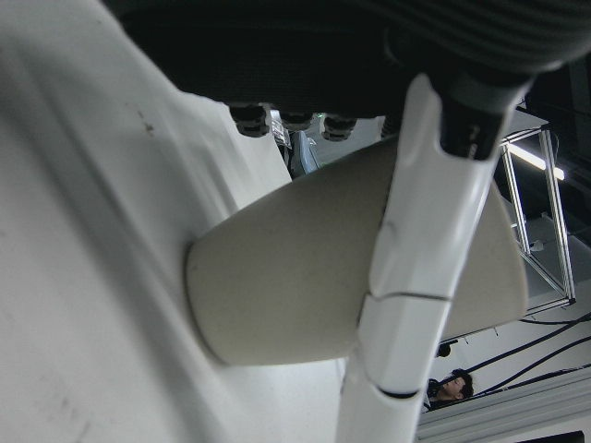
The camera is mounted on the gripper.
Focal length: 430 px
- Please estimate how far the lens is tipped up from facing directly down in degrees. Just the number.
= 80
